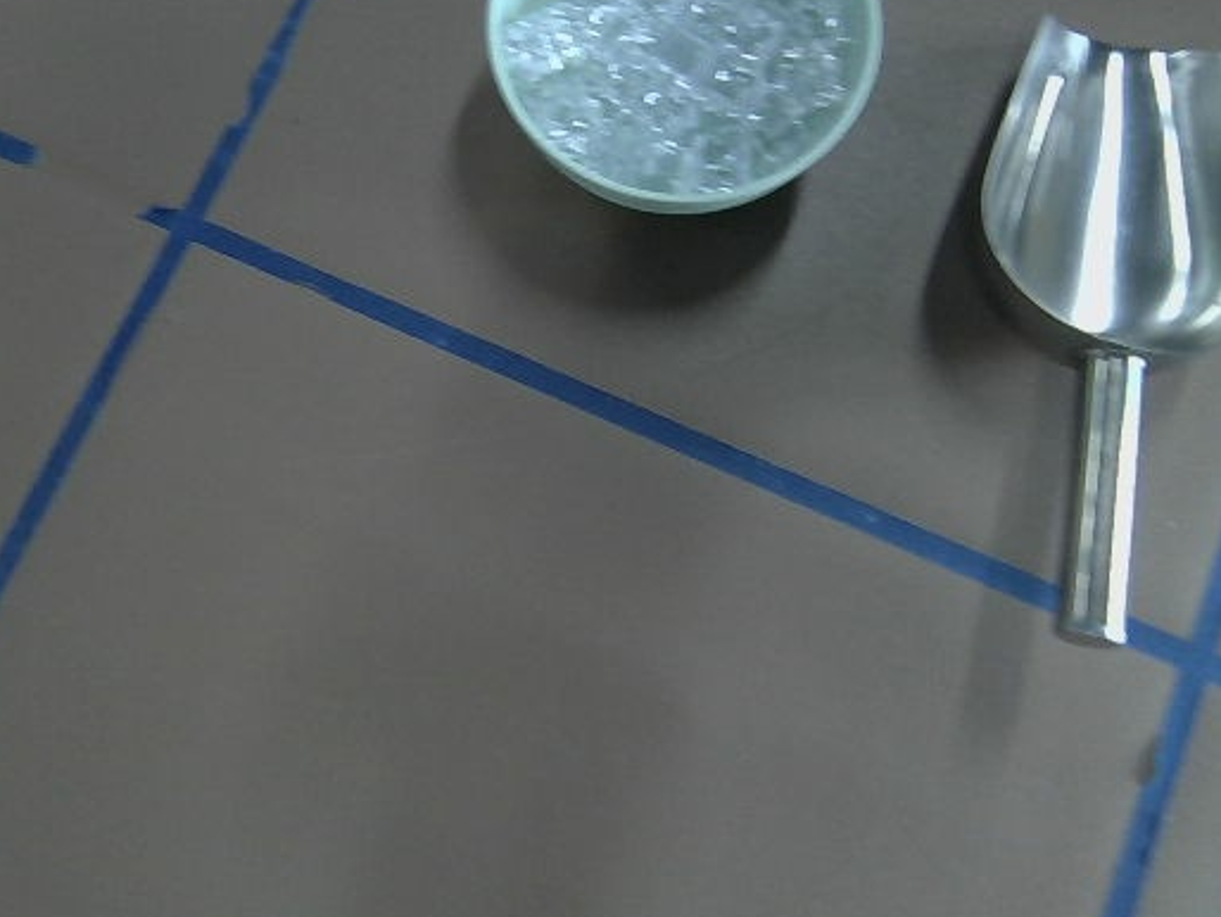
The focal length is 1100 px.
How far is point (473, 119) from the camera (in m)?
0.44
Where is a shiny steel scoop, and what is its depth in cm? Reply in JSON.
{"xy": [1122, 181], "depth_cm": 38.2}
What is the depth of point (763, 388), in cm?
40.5
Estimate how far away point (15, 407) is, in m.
0.42
